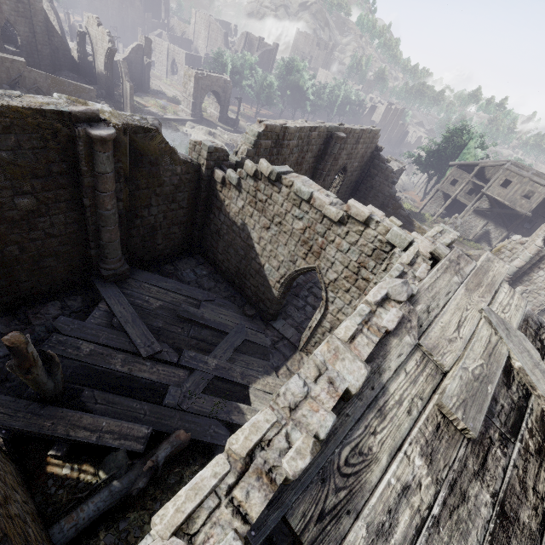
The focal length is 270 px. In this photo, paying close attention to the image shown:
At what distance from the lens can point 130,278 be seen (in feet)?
38.5

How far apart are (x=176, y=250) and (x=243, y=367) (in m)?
6.99

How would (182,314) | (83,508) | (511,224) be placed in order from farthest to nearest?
(511,224), (182,314), (83,508)

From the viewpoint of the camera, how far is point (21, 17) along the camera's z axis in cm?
3075

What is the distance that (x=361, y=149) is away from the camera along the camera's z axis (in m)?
23.0

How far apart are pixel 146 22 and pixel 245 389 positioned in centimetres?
9796

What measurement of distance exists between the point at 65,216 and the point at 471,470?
12021 millimetres

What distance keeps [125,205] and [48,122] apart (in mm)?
3261

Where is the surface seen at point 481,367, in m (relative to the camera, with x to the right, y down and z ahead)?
(3.77, 1.71, 4.92)

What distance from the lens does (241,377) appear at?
33.4ft

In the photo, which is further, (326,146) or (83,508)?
(326,146)

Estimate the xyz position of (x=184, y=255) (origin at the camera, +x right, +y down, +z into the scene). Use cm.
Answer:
(-467, -88, 1445)

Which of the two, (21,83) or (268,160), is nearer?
(268,160)

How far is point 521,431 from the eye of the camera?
4609 millimetres

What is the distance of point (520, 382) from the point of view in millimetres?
5180

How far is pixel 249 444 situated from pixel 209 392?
6859 millimetres

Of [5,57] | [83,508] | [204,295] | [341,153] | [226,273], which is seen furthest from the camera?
[5,57]

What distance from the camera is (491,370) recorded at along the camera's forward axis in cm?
495

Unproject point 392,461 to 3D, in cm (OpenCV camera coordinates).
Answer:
(169, 264, 381)

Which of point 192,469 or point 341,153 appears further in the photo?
point 341,153

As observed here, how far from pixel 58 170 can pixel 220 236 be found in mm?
6521

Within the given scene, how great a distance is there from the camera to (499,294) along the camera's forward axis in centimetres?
645

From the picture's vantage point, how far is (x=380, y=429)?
4004 millimetres
